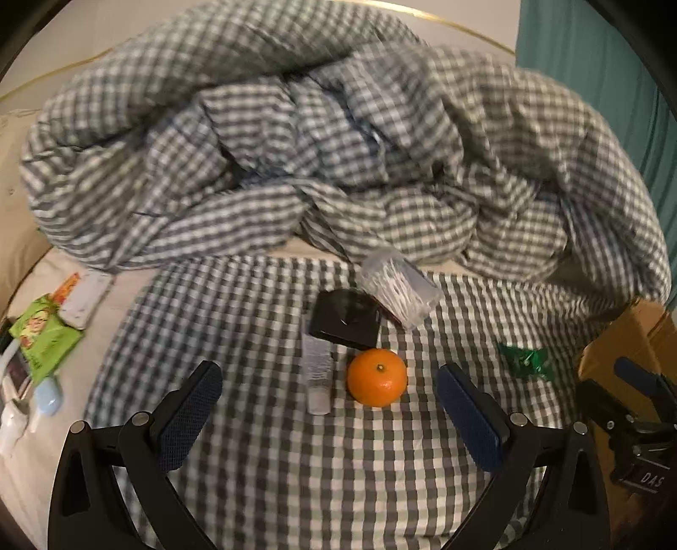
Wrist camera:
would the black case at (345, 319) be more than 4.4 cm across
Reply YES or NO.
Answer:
YES.
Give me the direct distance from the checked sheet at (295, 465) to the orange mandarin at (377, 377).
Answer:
The 3D distance between the checked sheet at (295, 465) and the orange mandarin at (377, 377) comes to 10.5 cm.
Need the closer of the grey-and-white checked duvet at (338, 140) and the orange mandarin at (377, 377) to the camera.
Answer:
From the camera's viewpoint, the closer of the grey-and-white checked duvet at (338, 140) and the orange mandarin at (377, 377) is the orange mandarin.
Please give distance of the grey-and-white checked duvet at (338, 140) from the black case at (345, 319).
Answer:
A string stretched from the grey-and-white checked duvet at (338, 140) to the black case at (345, 319) would measure 21.0 cm.
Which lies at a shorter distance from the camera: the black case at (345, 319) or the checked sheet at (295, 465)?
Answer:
Of the black case at (345, 319) and the checked sheet at (295, 465), the shallower in depth is the checked sheet.
